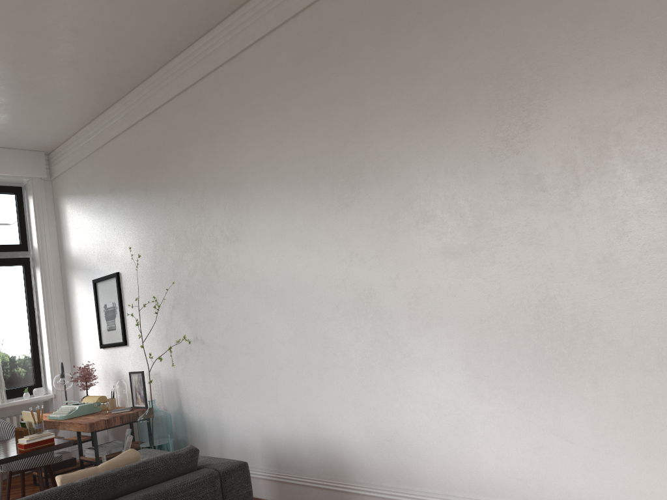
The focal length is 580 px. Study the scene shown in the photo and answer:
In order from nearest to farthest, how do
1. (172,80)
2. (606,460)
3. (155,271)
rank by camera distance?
(606,460) < (172,80) < (155,271)

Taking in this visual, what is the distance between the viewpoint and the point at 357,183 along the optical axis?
394cm

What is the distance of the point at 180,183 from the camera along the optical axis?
547cm

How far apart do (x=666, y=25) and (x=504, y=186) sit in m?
1.04

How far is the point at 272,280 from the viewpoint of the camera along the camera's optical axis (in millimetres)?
4597

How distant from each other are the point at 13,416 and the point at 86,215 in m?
2.59

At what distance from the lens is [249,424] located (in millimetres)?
4877

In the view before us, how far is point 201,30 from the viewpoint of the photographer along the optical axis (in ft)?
16.4

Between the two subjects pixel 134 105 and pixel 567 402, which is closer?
pixel 567 402

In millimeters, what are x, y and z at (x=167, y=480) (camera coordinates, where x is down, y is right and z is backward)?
(1211, -919, -3203)

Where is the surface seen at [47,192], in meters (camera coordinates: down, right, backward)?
(-0.92, -3.73, -7.55)

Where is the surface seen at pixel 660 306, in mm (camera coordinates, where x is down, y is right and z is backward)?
(203, 1522, -2686)

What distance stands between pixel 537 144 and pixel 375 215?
1.16m

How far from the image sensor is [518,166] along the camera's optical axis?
10.3ft

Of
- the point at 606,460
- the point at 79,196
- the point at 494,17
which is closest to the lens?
the point at 606,460

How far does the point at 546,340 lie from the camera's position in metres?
3.07

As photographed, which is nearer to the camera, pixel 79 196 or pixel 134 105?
pixel 134 105

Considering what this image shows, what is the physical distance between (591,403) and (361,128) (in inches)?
86.6

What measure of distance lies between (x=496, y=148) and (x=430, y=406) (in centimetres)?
161

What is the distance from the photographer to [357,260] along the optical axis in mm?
3967

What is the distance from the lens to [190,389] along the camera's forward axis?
216 inches

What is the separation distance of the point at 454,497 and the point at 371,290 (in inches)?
54.4
